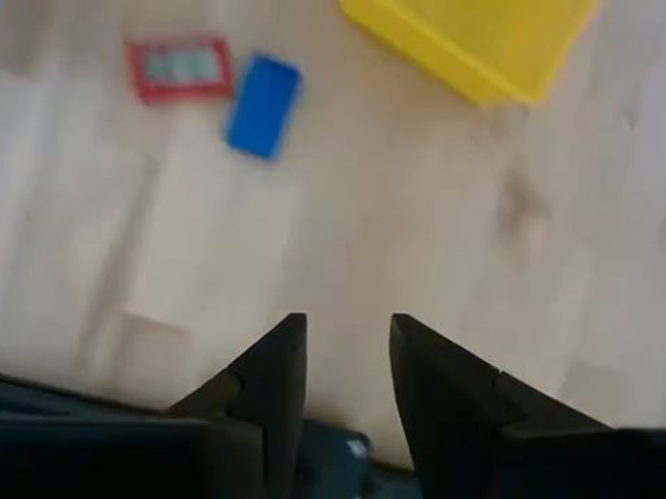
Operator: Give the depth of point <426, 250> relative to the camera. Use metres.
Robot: 0.331
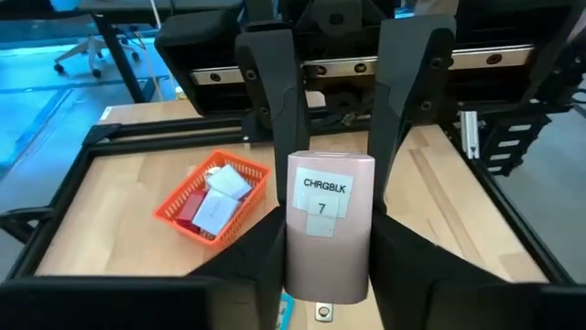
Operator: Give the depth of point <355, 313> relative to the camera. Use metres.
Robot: 0.375
